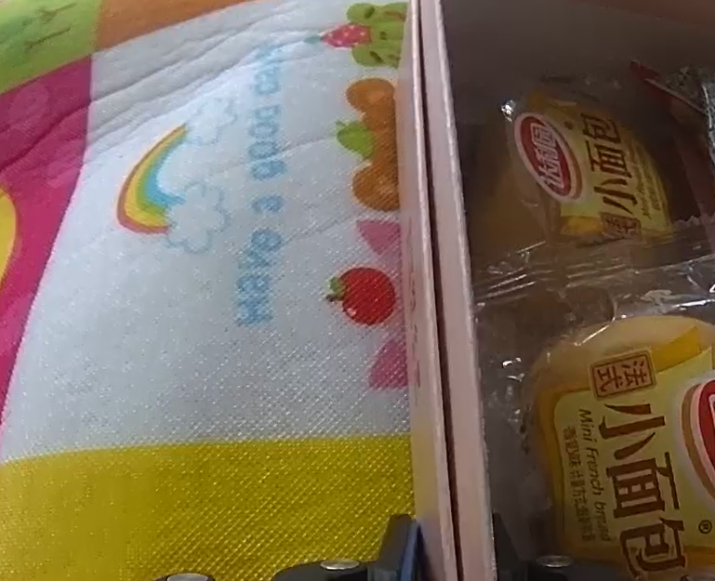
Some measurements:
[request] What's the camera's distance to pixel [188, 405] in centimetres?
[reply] about 18.3 cm
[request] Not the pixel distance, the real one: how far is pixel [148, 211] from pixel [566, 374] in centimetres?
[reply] about 14.4 cm
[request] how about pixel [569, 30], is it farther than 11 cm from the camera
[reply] yes
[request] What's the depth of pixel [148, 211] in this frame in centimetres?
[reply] about 22.0 cm
